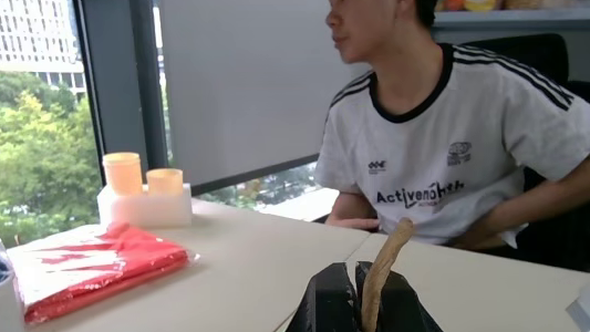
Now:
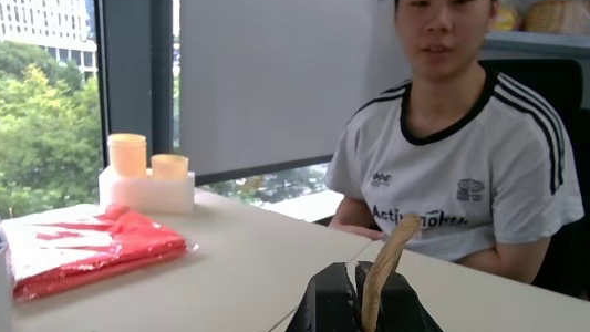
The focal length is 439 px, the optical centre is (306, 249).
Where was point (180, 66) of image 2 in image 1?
[167, 79]
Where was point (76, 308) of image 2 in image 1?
[86, 326]
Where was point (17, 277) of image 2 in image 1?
[26, 302]
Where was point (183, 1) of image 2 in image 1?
[163, 14]
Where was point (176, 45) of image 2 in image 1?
[160, 58]
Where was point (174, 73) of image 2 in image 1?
[161, 87]
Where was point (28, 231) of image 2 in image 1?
[32, 258]
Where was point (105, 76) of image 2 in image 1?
[95, 97]
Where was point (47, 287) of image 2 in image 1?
[56, 309]
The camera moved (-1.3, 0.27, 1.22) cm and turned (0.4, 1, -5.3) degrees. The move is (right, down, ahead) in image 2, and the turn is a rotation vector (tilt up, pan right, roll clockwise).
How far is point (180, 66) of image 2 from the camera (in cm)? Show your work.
In image 1: (167, 79)
Lens distortion: small
Without the rotation = (167, 79) rotated by (-0.4, -1, 5.3) degrees = (175, 69)
Shift in x = 175 − 180 = -5 px, too small to triangulate
Depth by eye ≈ 101.0 cm
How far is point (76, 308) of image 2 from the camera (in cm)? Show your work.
In image 1: (86, 326)
Lens distortion: small
Without the rotation = (86, 326) rotated by (-0.4, -1, 5.3) degrees = (70, 309)
Shift in x = 70 − 76 = -6 px, too small to triangulate
Depth by eye ≈ 45.1 cm
